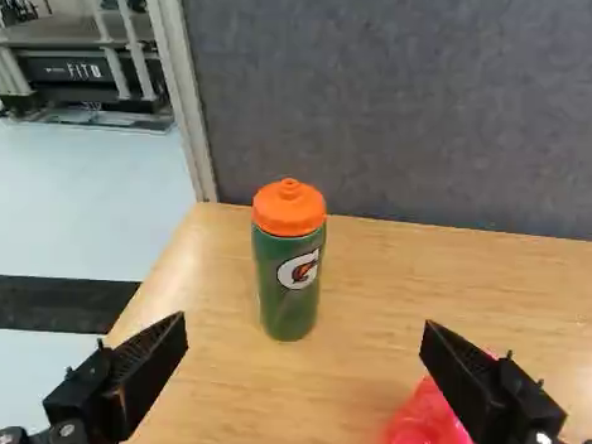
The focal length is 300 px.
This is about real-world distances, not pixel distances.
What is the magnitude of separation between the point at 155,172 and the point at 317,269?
2.089 metres

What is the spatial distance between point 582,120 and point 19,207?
249.2 cm

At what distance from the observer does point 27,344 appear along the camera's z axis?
1.130 meters

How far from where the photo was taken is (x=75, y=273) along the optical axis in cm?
141.9

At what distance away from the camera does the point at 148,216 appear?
1755 mm

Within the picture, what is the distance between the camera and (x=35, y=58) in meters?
2.408

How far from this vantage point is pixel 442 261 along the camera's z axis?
50.9 cm

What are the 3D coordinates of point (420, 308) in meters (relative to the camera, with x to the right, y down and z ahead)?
(0.186, 0.129, 0.433)

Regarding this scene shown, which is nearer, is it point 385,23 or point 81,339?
point 385,23

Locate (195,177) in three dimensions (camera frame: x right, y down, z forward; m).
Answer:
(-0.201, -0.087, 0.615)

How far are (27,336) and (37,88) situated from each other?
233.7cm

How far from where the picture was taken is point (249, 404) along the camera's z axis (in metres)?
0.324

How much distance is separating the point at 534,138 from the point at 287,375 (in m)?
0.535

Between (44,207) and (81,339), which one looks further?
(44,207)

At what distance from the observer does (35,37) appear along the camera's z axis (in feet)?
7.870

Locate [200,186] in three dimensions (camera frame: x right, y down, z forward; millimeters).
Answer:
(-195, -71, 628)

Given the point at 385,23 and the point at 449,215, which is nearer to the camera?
the point at 385,23

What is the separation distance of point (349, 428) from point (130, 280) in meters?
1.356

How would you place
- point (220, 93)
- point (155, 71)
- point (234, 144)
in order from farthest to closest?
point (155, 71) > point (234, 144) > point (220, 93)

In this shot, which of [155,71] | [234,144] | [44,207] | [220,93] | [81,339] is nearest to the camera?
[220,93]

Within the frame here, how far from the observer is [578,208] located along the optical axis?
1.820 feet

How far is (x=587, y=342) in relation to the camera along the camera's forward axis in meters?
0.390

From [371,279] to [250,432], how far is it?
0.278 meters
